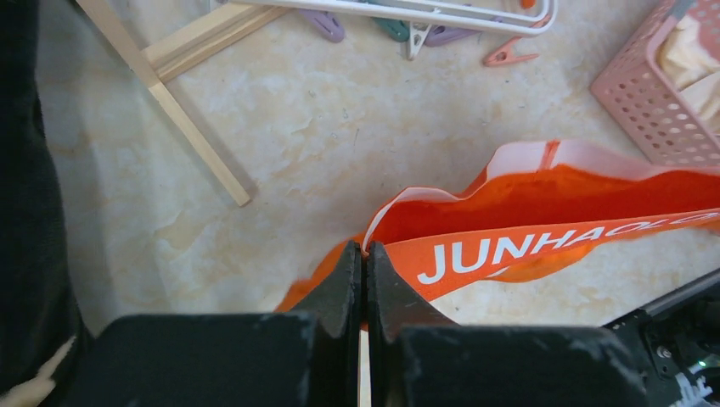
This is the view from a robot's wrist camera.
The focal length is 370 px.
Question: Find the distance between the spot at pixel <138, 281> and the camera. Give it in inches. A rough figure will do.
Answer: About 12in.

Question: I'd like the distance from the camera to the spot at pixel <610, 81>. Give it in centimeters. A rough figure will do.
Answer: Maybe 42cm.

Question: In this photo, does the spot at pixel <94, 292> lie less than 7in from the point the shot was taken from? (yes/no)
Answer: no

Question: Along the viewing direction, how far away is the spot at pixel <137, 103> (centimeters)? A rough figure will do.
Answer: 32cm from the camera.

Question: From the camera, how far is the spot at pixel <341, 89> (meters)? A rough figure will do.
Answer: It's 0.37m away.

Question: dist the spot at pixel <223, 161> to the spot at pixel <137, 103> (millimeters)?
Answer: Somewhere around 88mm.

